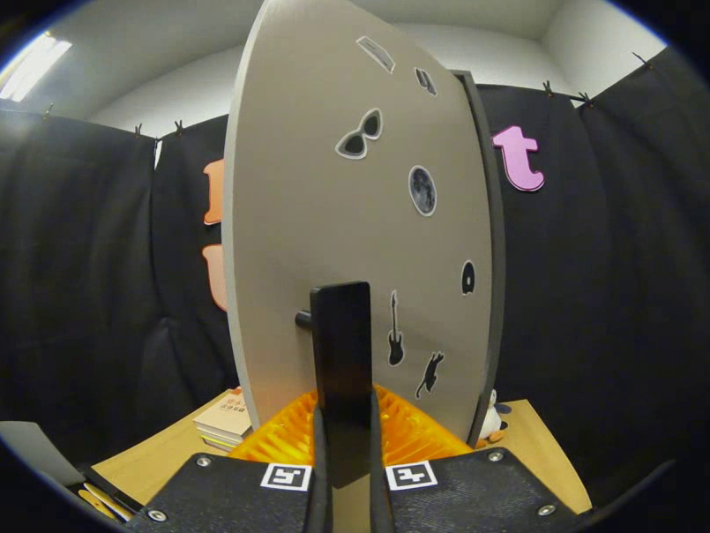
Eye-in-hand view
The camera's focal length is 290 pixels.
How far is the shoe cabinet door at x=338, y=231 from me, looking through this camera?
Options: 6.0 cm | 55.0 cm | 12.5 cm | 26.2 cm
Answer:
12.5 cm
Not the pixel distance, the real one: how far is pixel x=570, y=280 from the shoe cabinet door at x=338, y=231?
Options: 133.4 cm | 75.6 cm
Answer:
75.6 cm
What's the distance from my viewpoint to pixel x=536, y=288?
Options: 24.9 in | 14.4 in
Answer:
24.9 in
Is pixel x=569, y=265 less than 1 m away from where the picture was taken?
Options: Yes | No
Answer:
Yes
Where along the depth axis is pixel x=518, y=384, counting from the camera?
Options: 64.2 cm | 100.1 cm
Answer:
64.2 cm
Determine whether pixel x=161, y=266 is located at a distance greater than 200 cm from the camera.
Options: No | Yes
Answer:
No
